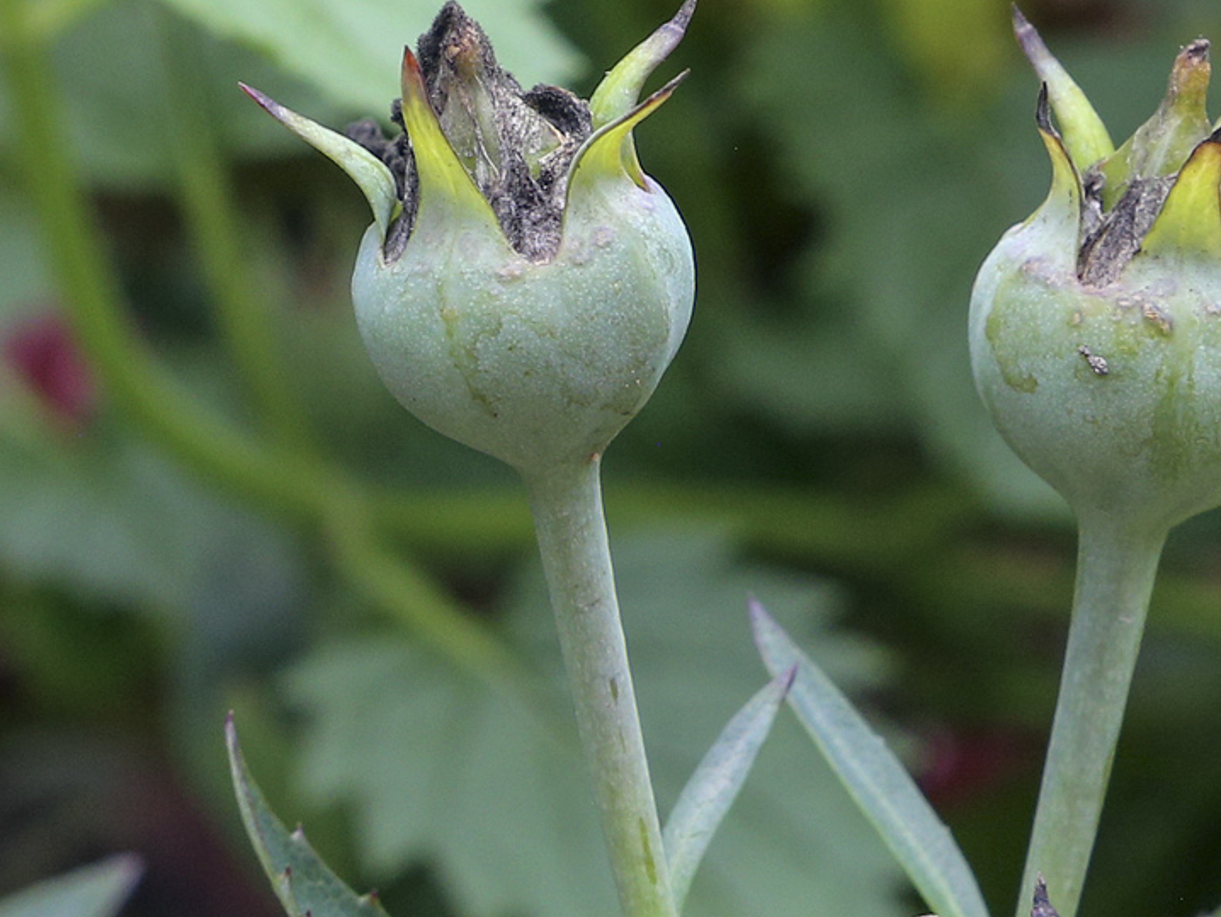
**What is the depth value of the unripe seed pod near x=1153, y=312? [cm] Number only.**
15.8

